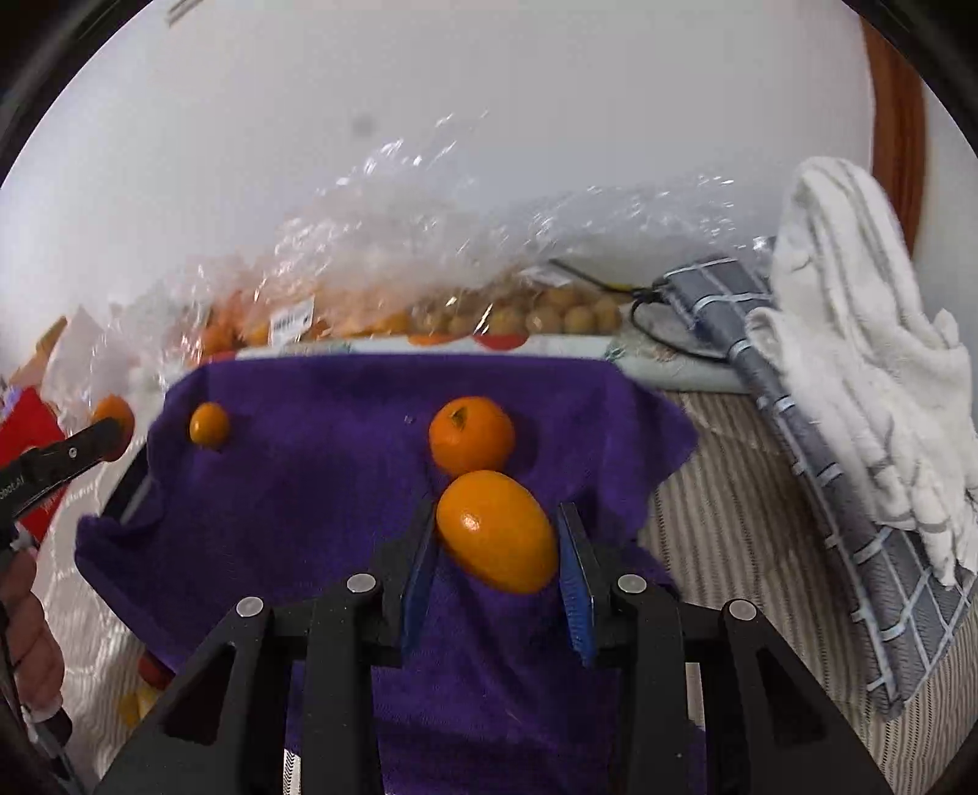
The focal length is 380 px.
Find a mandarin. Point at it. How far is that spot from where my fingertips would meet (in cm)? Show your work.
Where the fingertips would meet: at (499, 519), depth ≈ 12.9 cm
Mandarin: at (471, 435), depth ≈ 16.9 cm
Ahead = object depth − fingertip depth = 16.9 − 12.9 = 4.0 cm
Right of the fingertips ≈ -1.2 cm
Down from the fingertips ≈ -2.8 cm
Straight-line distance = √(ahead² + right² + down²) = √(4.0² + (-1.2)² + (-2.8)²) = 5.0 cm
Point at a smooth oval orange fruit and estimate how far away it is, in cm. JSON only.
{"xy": [497, 531], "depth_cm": 9.8}
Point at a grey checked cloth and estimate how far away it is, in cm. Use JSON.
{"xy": [813, 453], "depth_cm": 13.0}
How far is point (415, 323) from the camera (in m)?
0.272
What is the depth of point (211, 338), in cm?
27.8
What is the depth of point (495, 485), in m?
0.108
